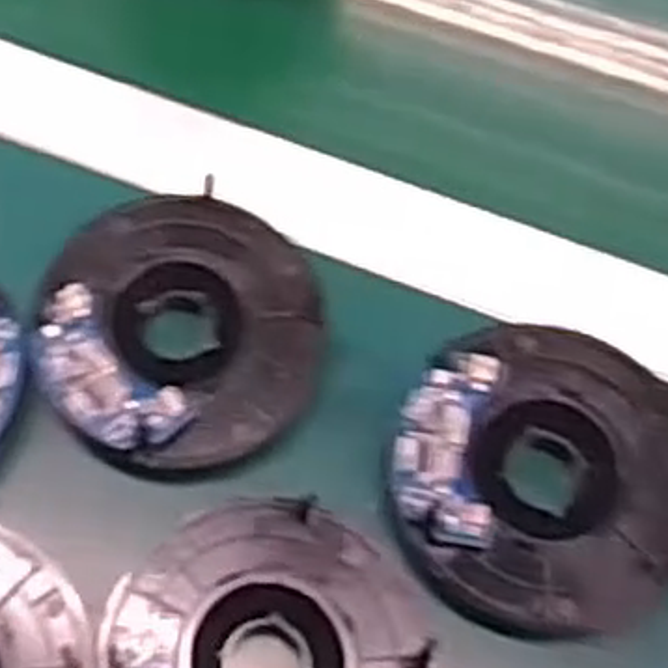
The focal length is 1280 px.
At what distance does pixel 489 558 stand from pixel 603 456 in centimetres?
5.4

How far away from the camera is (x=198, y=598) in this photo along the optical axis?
16.39 inches

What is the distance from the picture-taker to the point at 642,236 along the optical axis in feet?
2.758

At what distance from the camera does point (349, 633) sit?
417 millimetres

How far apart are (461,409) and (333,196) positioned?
138mm

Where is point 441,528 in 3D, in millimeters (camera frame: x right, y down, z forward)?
(33, 62, 426)

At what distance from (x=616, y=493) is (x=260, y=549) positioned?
12.0cm

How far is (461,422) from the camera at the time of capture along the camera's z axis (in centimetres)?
43.6

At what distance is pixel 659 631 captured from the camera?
43.7cm

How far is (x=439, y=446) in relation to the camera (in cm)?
43.3

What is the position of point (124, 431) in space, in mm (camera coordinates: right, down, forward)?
(-71, 33, 428)

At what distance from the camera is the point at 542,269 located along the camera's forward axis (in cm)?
54.6

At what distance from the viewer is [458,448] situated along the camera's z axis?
43.3 centimetres

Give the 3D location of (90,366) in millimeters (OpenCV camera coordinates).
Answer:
(-83, 11, 433)

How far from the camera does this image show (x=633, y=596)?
43.6 centimetres

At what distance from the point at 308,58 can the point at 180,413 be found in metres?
0.285
